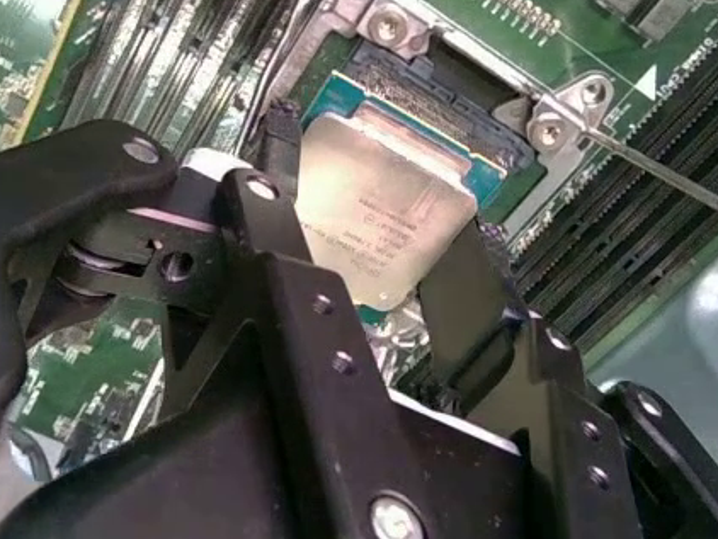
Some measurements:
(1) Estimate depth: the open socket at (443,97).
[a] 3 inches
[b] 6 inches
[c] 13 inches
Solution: b
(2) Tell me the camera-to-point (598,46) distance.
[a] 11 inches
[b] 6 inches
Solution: b
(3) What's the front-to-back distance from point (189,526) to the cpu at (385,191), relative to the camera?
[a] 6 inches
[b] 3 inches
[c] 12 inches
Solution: b
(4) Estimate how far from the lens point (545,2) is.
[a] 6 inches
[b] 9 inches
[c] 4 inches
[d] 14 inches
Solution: a
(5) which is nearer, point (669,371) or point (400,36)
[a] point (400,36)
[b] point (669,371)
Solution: a
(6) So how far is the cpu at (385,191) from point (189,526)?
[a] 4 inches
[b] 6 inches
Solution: a
